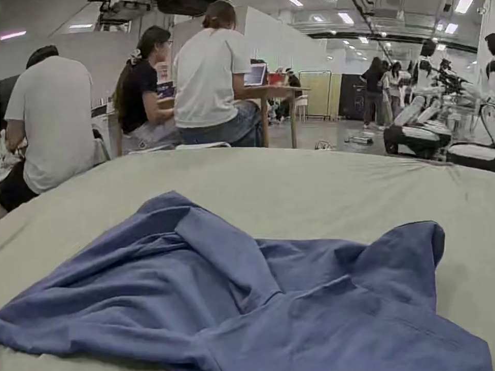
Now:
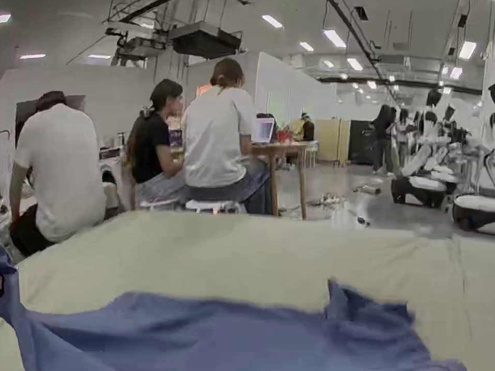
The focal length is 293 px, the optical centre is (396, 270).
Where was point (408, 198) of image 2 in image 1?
[401, 148]
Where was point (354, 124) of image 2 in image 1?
[345, 77]
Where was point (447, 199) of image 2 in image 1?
[441, 150]
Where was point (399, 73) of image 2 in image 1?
[392, 28]
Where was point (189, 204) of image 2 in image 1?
[178, 147]
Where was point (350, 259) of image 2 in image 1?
[349, 175]
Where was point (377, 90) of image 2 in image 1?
[368, 46]
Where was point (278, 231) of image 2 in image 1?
[275, 158]
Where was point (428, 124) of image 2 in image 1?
[422, 73]
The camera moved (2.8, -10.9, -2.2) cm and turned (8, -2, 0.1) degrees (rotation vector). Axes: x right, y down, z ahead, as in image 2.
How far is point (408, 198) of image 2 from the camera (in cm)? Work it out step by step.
Same point in image 1: (401, 148)
Lens distortion: too large to triangulate
Depth: about 366.1 cm
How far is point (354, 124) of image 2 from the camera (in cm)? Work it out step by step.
Same point in image 1: (345, 77)
Lens distortion: too large to triangulate
Depth: about 684.6 cm
